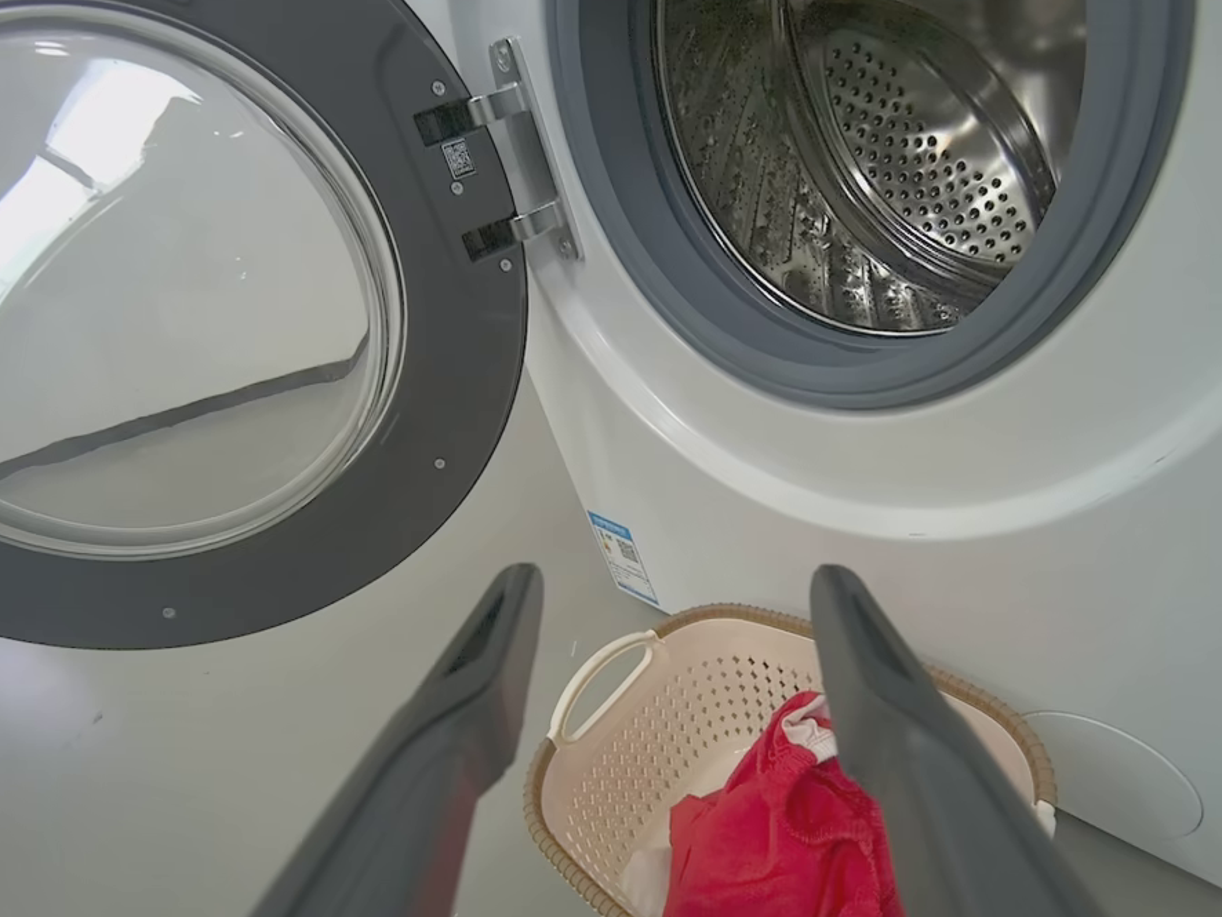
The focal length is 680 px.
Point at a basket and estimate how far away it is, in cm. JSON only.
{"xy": [658, 746], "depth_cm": 54.2}
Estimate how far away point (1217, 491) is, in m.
0.267
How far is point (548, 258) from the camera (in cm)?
50.7
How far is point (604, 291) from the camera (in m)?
0.496
